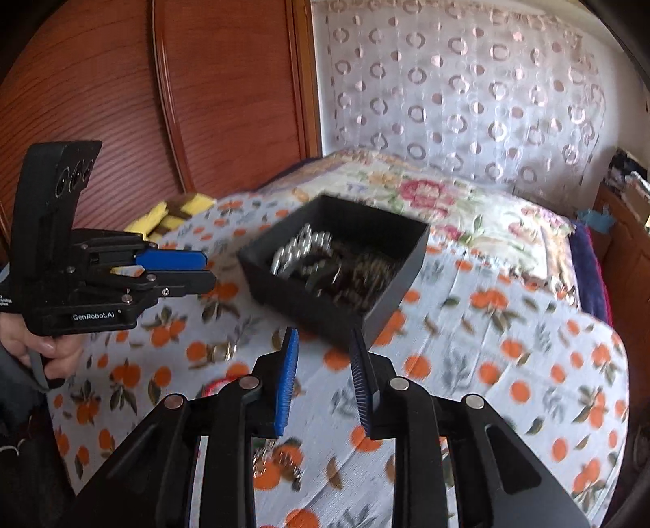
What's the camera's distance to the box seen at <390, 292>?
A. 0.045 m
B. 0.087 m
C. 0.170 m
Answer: C. 0.170 m
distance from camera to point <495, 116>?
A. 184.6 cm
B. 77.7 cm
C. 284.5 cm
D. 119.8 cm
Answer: D. 119.8 cm
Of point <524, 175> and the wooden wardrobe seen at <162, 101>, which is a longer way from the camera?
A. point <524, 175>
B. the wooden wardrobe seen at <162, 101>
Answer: A. point <524, 175>
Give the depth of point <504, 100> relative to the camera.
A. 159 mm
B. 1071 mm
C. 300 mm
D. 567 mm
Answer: B. 1071 mm
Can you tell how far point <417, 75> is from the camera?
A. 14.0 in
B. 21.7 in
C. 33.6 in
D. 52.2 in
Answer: D. 52.2 in
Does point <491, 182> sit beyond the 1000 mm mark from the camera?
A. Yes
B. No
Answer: A. Yes
